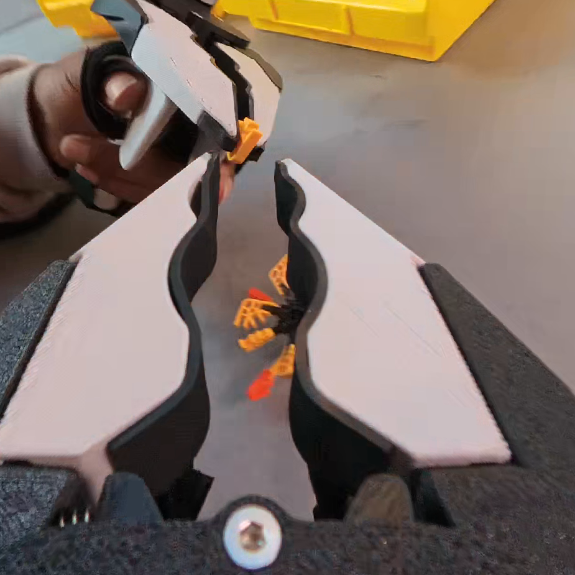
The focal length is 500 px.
> Give the depth of the surface at (119, 340) relative to the camera. Measure in centimetres.
The camera is 8.0 cm from the surface at (119, 340).
> how much deeper in the frame is the table near (559, 170) than the surface at (181, 493)
Measure in centimetres.
4.3 cm farther.
> What depth does the camera see the surface at (423, 497) at? Measure in centimetres.
Around 6.7 cm.
> Which one is closer up, the surface at (195, 423) or the surface at (360, 97)?
Going with the surface at (195, 423).
> Find the depth of the surface at (125, 196). Measure in centimetres.
Close to 26.9 cm.
> distance the table near (559, 170) and the surface at (360, 97)
Measure in centimetres.
Approximately 13.9 cm.
